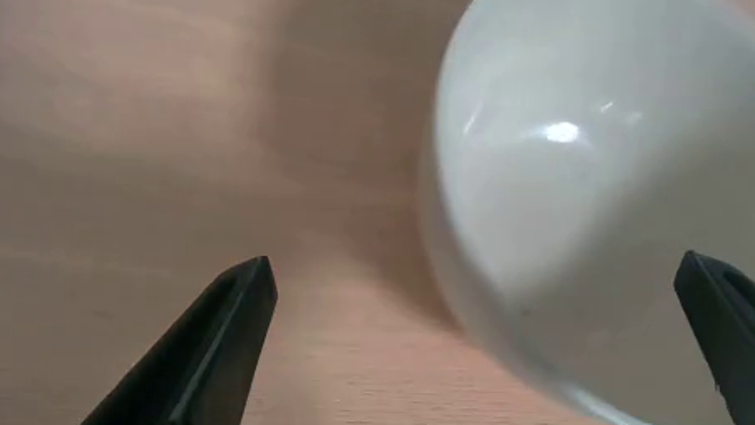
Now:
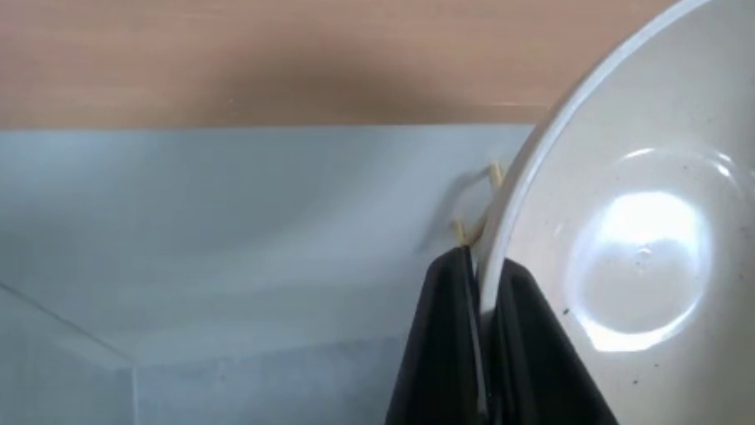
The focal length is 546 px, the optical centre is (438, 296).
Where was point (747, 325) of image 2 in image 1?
out of view
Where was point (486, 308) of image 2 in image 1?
moved
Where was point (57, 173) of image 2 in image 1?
out of view
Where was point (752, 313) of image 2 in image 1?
out of view
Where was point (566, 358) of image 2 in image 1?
on the gripper
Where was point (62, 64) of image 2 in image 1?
out of view
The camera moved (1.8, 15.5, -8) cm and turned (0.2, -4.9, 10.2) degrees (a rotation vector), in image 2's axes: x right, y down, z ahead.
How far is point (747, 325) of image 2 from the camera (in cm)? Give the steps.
Match in image 1: out of view, so can't triangulate
Depth by eye ≈ 17.0 cm
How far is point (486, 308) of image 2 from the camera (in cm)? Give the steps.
Match in image 1: it moved, so can't triangulate
Depth by eye ≈ 10.0 cm
